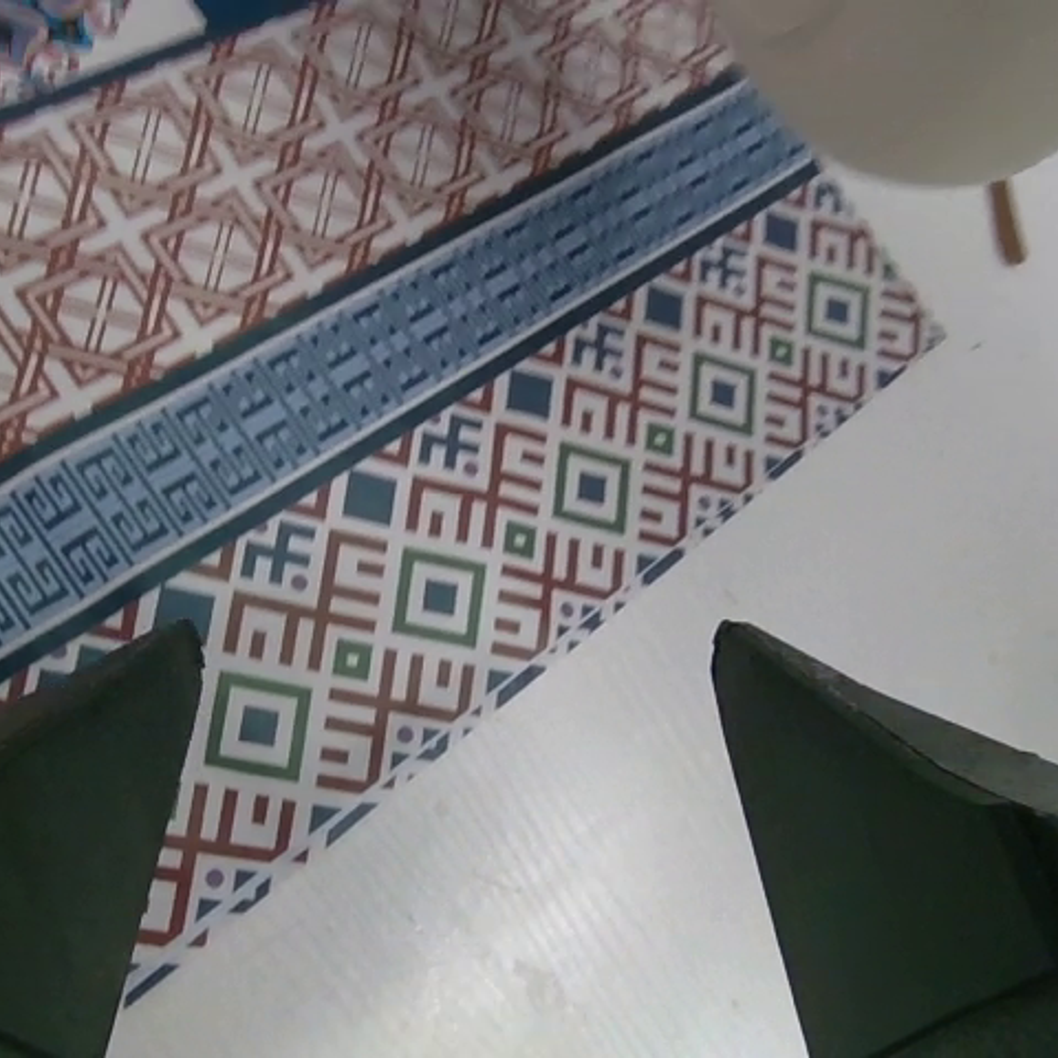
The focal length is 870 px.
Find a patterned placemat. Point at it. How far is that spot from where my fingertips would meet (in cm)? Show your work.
Where the fingertips would meet: at (454, 642), depth ≈ 14.9 cm
Patterned placemat: at (358, 342), depth ≈ 26.0 cm
Ahead = object depth − fingertip depth = 26.0 − 14.9 = 11.1 cm
Right of the fingertips ≈ -3.0 cm
Down from the fingertips ≈ -7.7 cm
Total distance = √(ahead² + right² + down²) = √(11.1² + (-3.0)² + (-7.7)²) = 13.8 cm
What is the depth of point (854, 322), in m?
0.32
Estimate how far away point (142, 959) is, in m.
0.21
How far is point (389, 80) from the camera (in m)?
0.28
